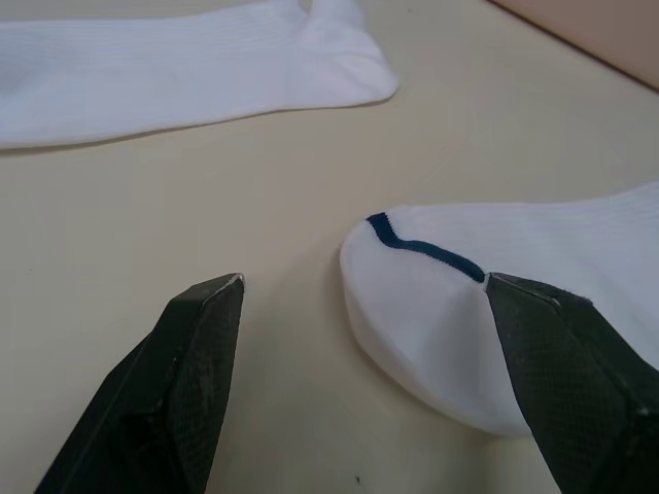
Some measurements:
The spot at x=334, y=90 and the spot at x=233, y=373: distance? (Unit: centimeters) 14.4
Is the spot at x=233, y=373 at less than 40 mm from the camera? Nope
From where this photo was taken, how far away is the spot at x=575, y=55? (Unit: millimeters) 305
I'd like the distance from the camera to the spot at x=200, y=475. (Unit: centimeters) 6.8
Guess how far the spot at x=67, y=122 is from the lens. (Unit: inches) 5.7
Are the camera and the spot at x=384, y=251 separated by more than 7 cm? Yep
